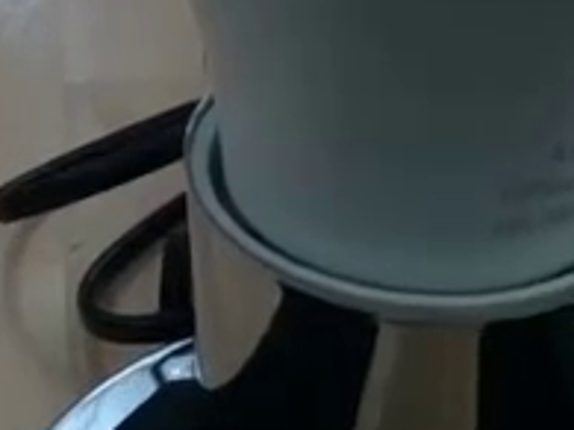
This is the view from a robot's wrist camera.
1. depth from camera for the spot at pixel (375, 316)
about 73 millimetres
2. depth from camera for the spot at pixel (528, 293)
about 73 millimetres
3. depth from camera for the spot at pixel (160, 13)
about 296 millimetres
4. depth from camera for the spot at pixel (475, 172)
about 65 millimetres
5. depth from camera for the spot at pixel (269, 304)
about 76 millimetres
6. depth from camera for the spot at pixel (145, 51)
about 273 millimetres
